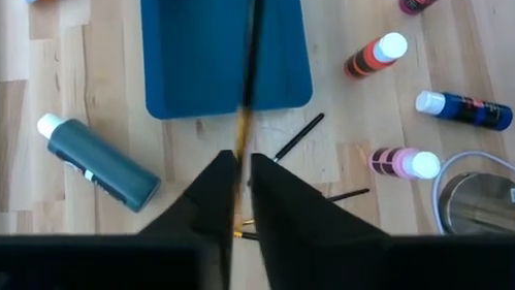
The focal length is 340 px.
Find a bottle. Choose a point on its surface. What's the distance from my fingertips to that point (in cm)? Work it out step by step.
Where the fingertips would meet: at (243, 165), depth ≈ 11.0 cm
Bottle: at (460, 108), depth ≈ 39.5 cm
Ahead = object depth - fingertip depth = 39.5 - 11.0 = 28.5 cm
Right of the fingertips ≈ 28.6 cm
Down from the fingertips ≈ -1.7 cm
Total distance = √(ahead² + right² + down²) = √(28.5² + 28.6² + (-1.7)²) = 40.4 cm
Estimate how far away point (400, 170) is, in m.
0.348
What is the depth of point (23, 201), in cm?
42.7
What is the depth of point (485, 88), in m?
0.428
